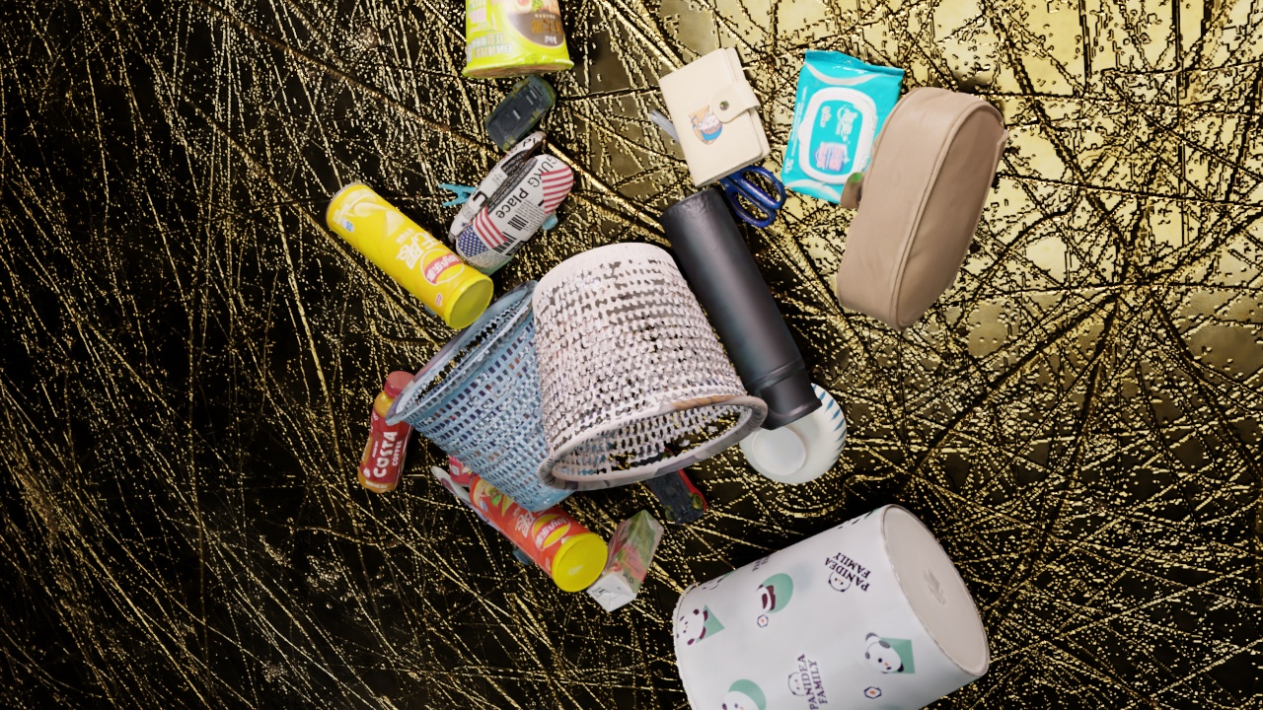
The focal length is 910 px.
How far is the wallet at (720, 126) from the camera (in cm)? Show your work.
Edge pixels: (697, 59), (737, 171)
Actual size across the view ≈ 11.6 cm
Size in pixels = √((737 − 697)² + (171 − 59)²) = 119 px
Distance = focal length × actual size / size in pixels = 910 × 11.6 / 119 = 88.7 cm
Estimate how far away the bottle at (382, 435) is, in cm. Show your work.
Edge pixels: (404, 371), (375, 492)
Actual size across the view ≈ 16.6 cm
Size in pixels = √((404 − 375)² + (492 − 371)²) = 124 px
Distance = focal length × actual size / size in pixels = 910 × 16.6 / 124 = 121.8 cm
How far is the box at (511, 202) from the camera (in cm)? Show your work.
Edge pixels: (460, 257), (560, 159)
Actual size across the view ≈ 15.3 cm
Size in pixels = √((560 − 460)² + (257 − 159)²) = 140 px
Distance = focal length × actual size / size in pixels = 910 × 15.3 / 140 = 99.5 cm
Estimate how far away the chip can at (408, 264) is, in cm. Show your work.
Edge pixels: (334, 194), (482, 312)
Actual size across the view ≈ 22.0 cm
Size in pixels = √((482 − 334)² + (312 − 194)²) = 189 px
Distance = focal length × actual size / size in pixels = 910 × 22.0 / 189 = 105.9 cm
